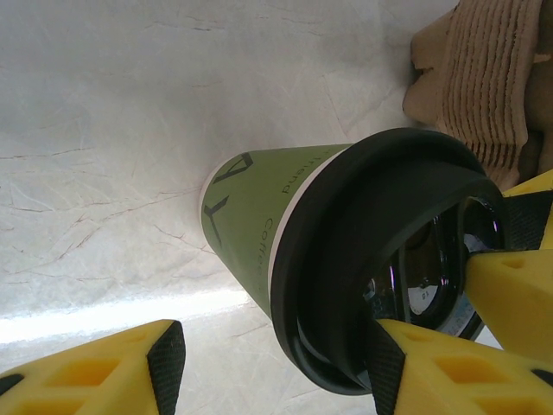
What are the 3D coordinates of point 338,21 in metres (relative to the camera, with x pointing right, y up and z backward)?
(0.042, 0.117, -0.210)

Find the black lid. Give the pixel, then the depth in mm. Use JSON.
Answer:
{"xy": [371, 259], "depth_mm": 83}

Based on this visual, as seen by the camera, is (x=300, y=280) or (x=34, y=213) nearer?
(x=300, y=280)

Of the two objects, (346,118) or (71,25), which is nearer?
(71,25)

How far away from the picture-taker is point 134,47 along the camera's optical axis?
0.506ft

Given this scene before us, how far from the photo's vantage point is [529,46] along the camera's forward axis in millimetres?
169

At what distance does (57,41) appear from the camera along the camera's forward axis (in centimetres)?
13.9

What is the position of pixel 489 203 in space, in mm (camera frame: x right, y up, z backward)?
(64, 1, -99)

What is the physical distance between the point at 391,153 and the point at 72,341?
0.17 metres

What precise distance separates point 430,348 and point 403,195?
38 mm

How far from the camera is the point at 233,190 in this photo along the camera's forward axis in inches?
5.81

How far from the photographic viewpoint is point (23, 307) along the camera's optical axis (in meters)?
0.15

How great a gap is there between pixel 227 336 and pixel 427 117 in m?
0.20

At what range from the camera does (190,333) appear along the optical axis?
0.653 ft

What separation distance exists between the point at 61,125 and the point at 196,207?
73 millimetres

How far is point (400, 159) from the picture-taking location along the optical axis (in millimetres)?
102

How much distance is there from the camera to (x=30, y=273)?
5.92 inches

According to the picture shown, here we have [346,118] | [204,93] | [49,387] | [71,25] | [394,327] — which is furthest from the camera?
[346,118]
